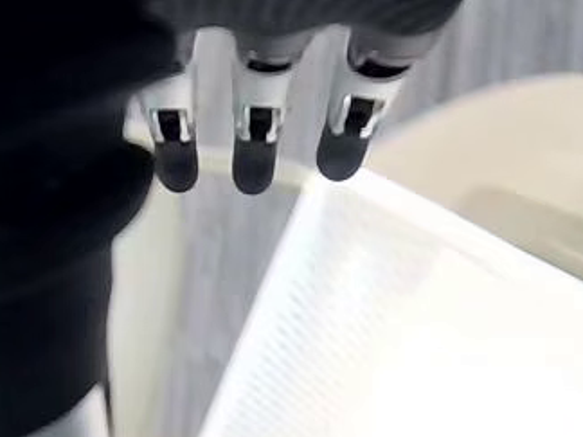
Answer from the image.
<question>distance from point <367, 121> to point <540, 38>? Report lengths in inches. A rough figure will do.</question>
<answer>36 in.</answer>
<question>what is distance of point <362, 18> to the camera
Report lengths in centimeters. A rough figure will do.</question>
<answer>8 cm.</answer>
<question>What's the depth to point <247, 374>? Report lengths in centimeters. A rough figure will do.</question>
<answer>48 cm.</answer>
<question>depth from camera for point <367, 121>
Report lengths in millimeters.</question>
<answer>165 mm.</answer>
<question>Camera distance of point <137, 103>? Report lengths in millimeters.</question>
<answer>127 mm.</answer>
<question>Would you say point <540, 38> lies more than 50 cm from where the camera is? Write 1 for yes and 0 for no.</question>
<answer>1</answer>
